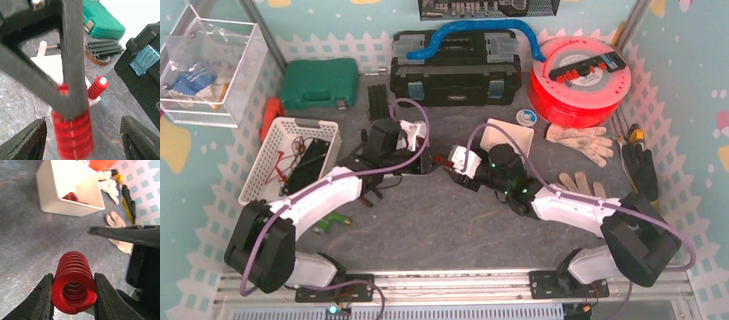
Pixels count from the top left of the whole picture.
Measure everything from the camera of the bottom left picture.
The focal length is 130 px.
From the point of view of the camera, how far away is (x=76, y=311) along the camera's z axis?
0.293 feet

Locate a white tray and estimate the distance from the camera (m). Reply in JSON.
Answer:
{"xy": [55, 200], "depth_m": 0.240}

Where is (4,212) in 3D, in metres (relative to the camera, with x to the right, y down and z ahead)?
(-0.133, -0.048, 0.231)

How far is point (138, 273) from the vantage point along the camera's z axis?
145 mm

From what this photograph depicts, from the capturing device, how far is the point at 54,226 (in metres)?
0.303

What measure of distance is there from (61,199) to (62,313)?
0.722ft

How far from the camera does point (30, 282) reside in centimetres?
23.2

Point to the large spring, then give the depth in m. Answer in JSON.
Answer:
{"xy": [73, 263], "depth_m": 0.101}

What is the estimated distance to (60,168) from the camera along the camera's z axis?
300 millimetres

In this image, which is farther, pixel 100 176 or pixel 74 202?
pixel 100 176

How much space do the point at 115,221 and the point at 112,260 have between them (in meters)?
0.151

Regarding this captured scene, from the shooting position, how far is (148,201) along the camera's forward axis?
61.6cm

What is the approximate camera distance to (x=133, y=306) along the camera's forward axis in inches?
5.26

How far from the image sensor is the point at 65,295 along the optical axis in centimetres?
9.3

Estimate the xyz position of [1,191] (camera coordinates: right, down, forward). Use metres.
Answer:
(-0.141, -0.087, 0.236)

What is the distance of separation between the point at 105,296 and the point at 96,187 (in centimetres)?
32.6

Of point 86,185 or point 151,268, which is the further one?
point 86,185

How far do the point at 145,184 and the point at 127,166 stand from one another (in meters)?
0.121
